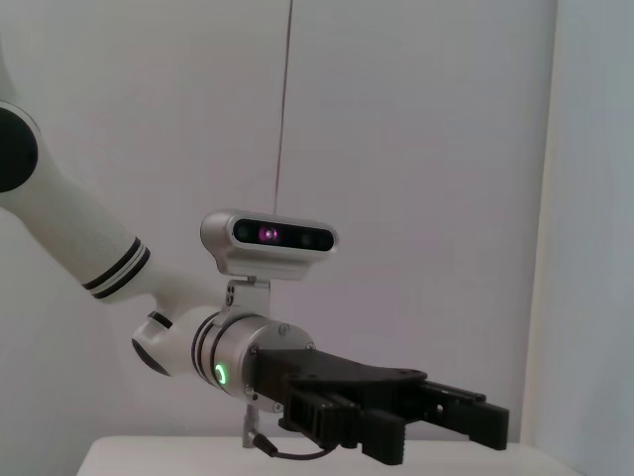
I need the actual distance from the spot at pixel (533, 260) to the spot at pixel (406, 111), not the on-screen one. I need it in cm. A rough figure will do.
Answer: 27 centimeters.
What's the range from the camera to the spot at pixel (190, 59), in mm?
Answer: 719 millimeters.
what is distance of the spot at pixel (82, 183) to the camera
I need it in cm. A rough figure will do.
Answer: 70 centimeters.
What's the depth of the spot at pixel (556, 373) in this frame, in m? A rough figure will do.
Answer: 0.77 meters.
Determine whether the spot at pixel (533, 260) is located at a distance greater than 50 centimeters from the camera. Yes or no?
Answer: Yes.
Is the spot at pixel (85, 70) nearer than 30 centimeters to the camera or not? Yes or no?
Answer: No.
